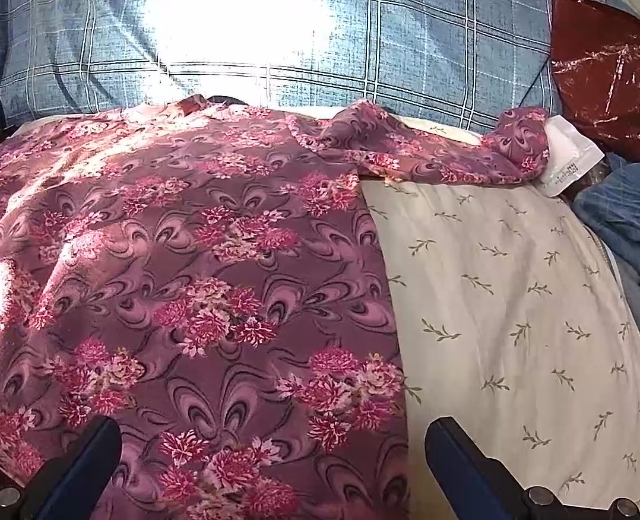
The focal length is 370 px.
Q: Tell me how far into the scene pixel <473, 414> sits, measured from the camera.
A: approx. 188mm
Q: Find the pink floral shirt. Give the pixel, then the depth in mm.
A: <168, 286>, 215mm
Q: Distance of the cream sprigged sheet seen at <519, 310> from the lens?
A: approx. 241mm
